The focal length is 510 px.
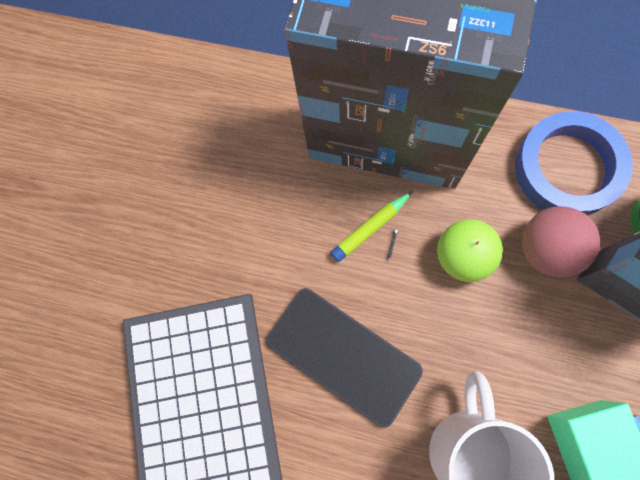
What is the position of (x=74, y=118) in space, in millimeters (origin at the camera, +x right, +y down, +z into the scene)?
(-279, -138, 581)

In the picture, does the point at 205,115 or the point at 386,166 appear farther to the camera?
the point at 205,115

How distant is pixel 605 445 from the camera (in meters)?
0.422

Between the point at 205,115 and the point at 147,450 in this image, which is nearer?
the point at 147,450

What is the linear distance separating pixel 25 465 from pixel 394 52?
0.501 meters

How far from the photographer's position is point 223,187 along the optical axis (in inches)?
21.65

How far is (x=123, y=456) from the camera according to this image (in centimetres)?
48.9

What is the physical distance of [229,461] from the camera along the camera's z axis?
0.466m

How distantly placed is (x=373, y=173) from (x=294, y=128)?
0.332 ft

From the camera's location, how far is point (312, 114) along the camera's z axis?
0.451 metres

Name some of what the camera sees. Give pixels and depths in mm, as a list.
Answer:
- box (405, 80): 364 mm
- mug (486, 444): 469 mm

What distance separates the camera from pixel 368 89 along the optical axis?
38.8 centimetres

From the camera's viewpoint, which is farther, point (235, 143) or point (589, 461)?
point (235, 143)

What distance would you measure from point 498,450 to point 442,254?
0.186 m

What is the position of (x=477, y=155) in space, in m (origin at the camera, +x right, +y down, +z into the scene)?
(0.167, -0.090, 0.543)

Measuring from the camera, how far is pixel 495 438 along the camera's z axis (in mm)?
470

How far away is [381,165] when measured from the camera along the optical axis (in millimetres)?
521

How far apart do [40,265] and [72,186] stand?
0.299 ft
